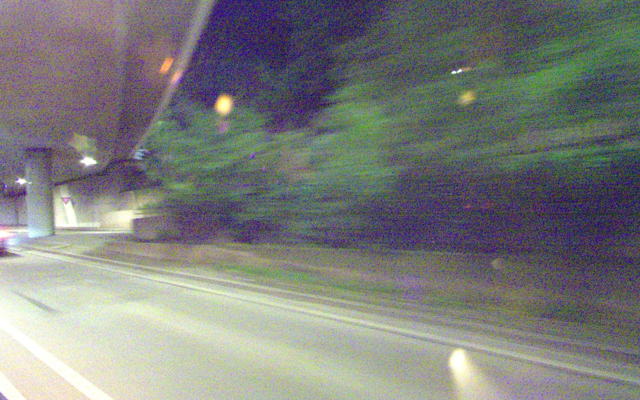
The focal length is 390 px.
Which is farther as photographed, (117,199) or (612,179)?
(117,199)

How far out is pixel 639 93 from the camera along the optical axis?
189 inches

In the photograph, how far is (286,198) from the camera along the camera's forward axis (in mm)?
9247

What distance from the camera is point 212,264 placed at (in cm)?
965

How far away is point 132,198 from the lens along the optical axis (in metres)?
33.4

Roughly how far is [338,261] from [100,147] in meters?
20.6

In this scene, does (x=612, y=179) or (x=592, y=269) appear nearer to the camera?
(x=592, y=269)

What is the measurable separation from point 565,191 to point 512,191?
70 centimetres

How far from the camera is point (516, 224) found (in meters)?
5.71

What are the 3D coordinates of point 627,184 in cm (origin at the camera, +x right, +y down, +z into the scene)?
(391, -19, 513)

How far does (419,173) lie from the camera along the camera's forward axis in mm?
6107

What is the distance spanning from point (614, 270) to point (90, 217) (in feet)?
135

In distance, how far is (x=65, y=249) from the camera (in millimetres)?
15621

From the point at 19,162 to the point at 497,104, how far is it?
1189 inches

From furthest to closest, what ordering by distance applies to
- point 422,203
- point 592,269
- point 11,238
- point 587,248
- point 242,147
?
1. point 11,238
2. point 242,147
3. point 422,203
4. point 587,248
5. point 592,269

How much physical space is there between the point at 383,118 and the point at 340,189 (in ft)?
6.74

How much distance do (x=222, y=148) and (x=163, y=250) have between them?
172 inches

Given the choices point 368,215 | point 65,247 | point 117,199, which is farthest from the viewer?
point 117,199

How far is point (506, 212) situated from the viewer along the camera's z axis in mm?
6497

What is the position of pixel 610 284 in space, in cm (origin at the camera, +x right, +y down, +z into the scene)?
(342, 97, 472)

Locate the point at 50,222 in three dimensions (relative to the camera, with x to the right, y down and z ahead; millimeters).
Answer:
(-15741, 1287, 21924)

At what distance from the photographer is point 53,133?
1817 centimetres

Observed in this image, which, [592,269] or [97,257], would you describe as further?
[97,257]
